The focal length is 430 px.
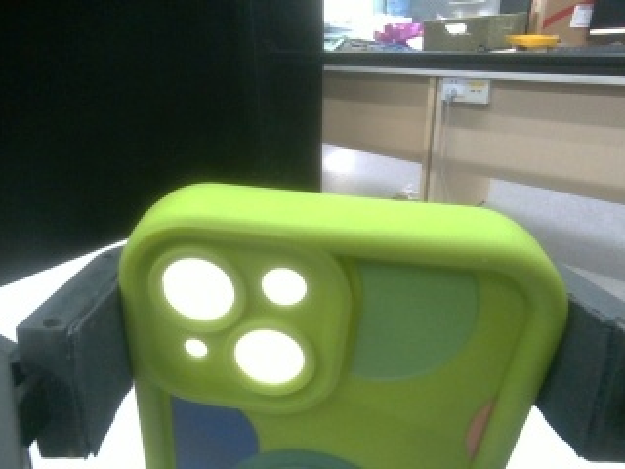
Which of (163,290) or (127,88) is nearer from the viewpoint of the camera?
(163,290)

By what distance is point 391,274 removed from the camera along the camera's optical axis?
0.073 metres

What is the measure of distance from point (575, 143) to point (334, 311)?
1.611 meters

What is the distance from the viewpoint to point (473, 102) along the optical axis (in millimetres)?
1570

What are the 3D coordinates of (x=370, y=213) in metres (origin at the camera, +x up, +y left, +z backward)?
(0.004, -0.010, -0.074)

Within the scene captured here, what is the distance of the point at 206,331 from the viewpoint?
3.04 inches

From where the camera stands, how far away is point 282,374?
7.9 centimetres

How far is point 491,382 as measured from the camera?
0.080 meters

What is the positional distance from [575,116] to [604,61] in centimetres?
40.1

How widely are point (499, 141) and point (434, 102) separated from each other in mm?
275

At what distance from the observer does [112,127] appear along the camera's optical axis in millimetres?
1107

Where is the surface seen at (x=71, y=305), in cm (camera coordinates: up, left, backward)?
(-1.2, 4.0, -6.7)

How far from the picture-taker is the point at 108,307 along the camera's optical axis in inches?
2.86

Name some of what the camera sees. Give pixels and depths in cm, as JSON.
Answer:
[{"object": "lime-green phone case", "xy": [342, 331], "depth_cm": 7.5}]

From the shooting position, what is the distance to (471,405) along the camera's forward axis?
0.082m

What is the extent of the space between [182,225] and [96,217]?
1.181m

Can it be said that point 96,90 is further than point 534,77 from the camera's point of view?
No

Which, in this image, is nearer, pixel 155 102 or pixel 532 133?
pixel 155 102
